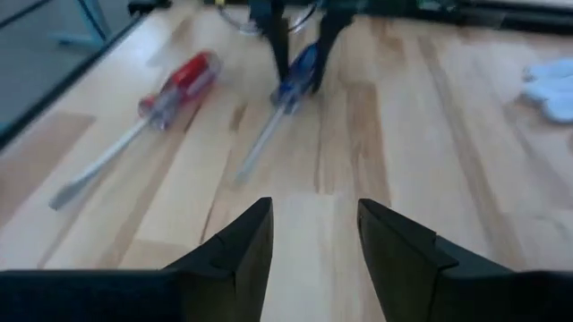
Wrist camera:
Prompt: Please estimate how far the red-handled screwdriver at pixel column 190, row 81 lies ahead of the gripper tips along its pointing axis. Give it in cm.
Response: 19.2 cm

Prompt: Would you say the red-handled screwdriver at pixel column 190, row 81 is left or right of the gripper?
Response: Left

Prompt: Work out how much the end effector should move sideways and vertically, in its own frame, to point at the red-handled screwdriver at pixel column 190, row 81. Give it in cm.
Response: Left by 10.7 cm and up by 3.1 cm

